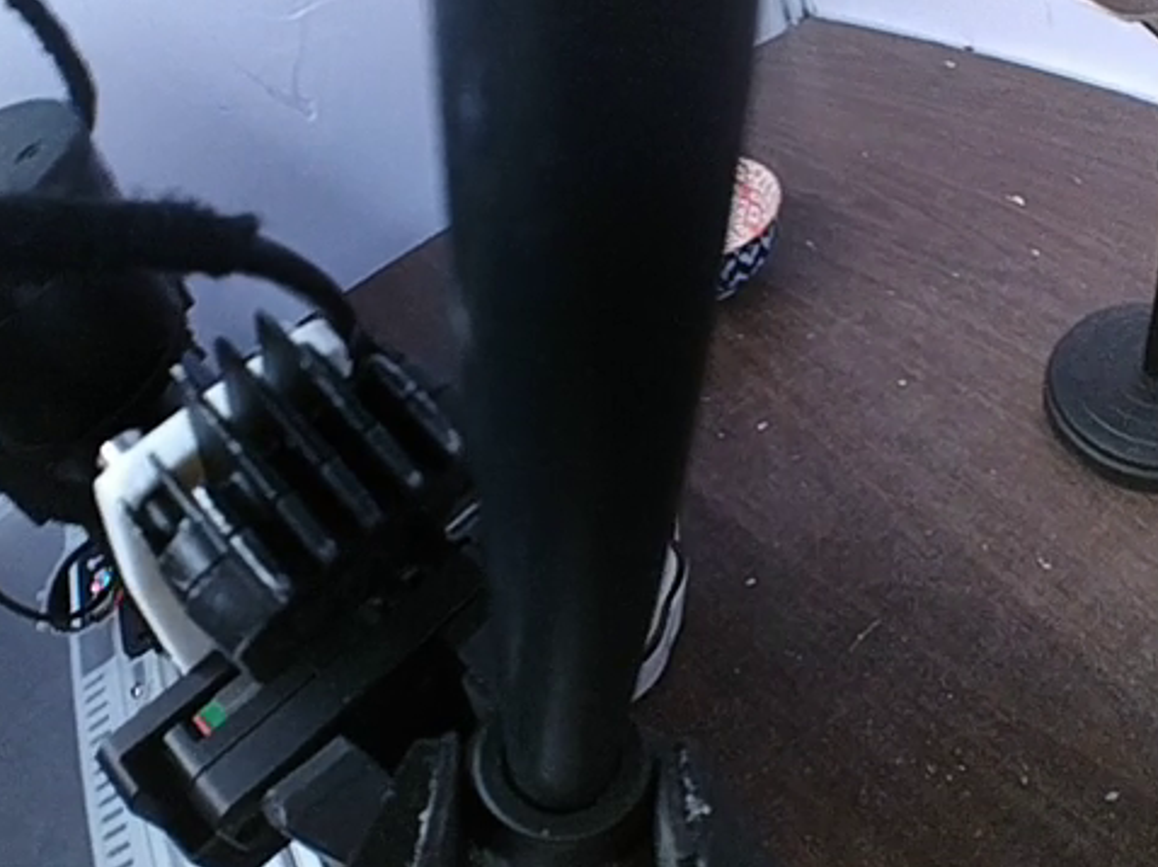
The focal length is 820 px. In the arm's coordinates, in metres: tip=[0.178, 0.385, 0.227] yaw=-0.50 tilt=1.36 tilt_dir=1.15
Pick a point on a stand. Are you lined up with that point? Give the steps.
Stand: pixel (1151, 400)
Going straight down, the gripper lands: below the picture
Offset right in the picture ≈ 0.217 m
Offset up in the picture ≈ 0.182 m
Picture right, in the arm's axes = (cos(yaw), sin(yaw)) = (cos(-0.50), sin(-0.50)) = (0.878, -0.479)
Picture up, in the arm's axes = (-sin(yaw), cos(yaw)) = (0.479, 0.878)
Move = offset right · picture right + offset up · picture up = 0.217 · (0.878, -0.479) + 0.182 · (0.479, 0.878) = (0.278, 0.056) m
Target = tip + move = (0.178, 0.385) + (0.278, 0.056) = (0.456, 0.441) m
Distance to move = √(0.278² + 0.056²) = 0.284 m
Lined up (within 0.02 m)? 0.284 ≥ 0.02, so no
